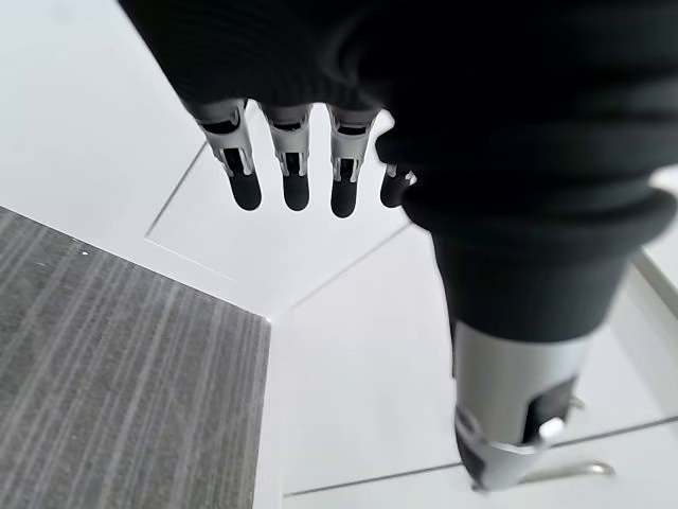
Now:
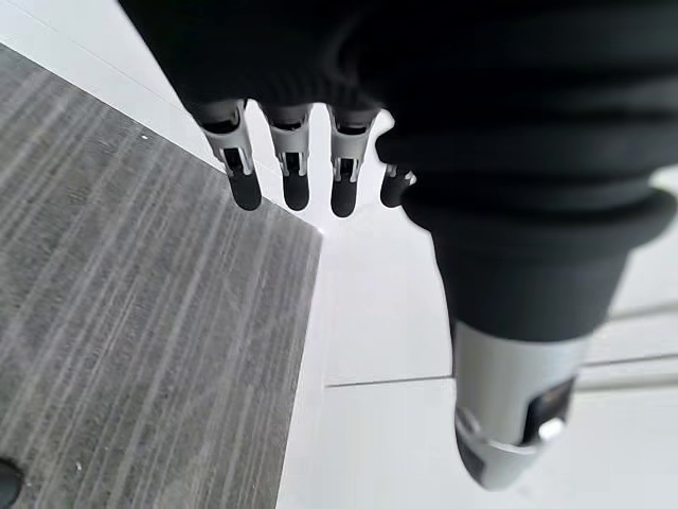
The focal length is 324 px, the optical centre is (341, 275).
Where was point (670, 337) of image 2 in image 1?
hidden
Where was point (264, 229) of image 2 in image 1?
[211, 327]
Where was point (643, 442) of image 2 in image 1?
out of view
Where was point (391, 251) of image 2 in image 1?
[338, 342]
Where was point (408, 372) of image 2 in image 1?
[364, 470]
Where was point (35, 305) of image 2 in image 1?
out of view
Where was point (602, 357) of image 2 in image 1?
hidden
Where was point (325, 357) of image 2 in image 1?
[282, 459]
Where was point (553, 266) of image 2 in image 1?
on the gripper
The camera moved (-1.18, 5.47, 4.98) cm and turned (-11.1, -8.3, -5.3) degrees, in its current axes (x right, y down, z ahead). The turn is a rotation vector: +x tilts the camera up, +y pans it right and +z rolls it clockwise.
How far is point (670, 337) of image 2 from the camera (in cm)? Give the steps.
In image 1: hidden, so can't triangulate
Depth ≈ 26.6 cm
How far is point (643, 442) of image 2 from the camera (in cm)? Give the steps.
In image 1: out of view, so can't triangulate
Depth ≈ 25.5 cm
